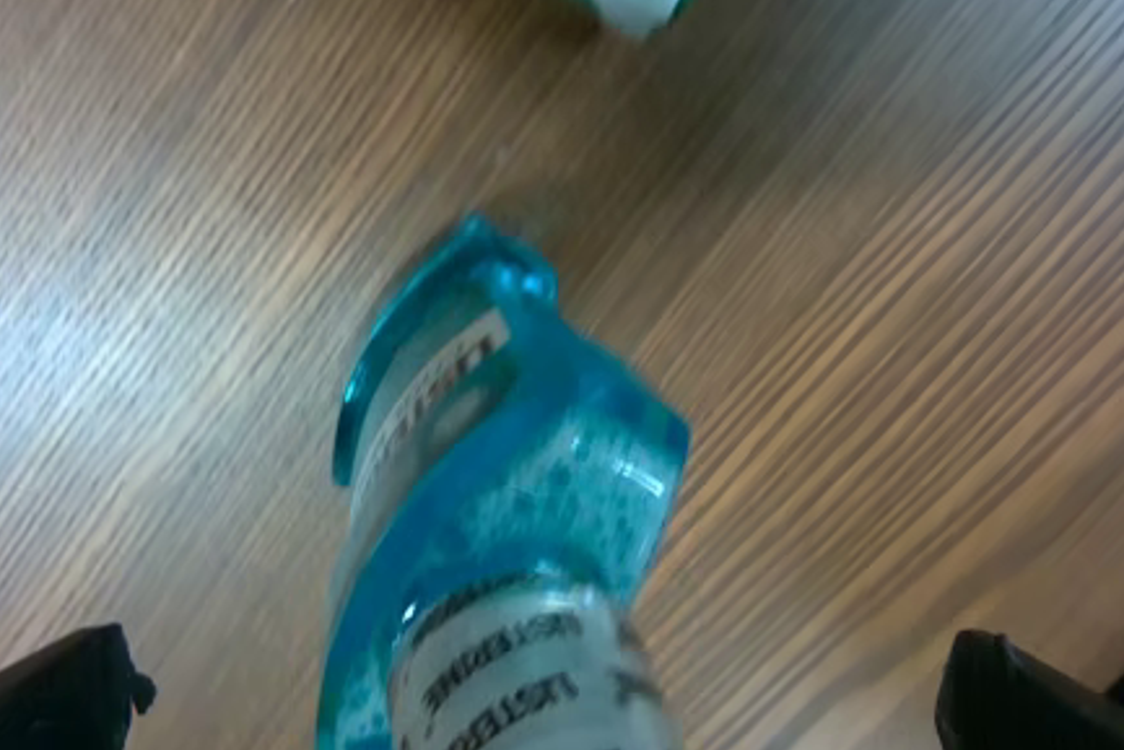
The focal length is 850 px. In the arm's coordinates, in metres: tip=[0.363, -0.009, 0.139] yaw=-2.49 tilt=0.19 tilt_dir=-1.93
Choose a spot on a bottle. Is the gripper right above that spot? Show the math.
Bottle: pixel (512, 447)
Where the gripper would land: (530, 671)
Offset right in the picture ~ 0.001 m
Offset up in the picture ~ 0.017 m
Picture right, in the arm's axes = (cos(yaw), sin(yaw)) = (cos(-2.49), sin(-2.49)) = (-0.795, -0.606)
Picture up, in the arm's axes = (-sin(yaw), cos(yaw)) = (0.606, -0.795)
Move = offset right * picture right + offset up * picture up = 0.001 * (-0.795, -0.606) + 0.017 * (0.606, -0.795) = (0.010, -0.014) m
New position = tip + move = (0.363, -0.009) + (0.010, -0.014) = (0.373, -0.023) m
Length of the move = sqrt(0.010**2 + (-0.014)**2) = 0.017 m
Lined up (within 0.02 m)? 0.017 < 0.02, so yes
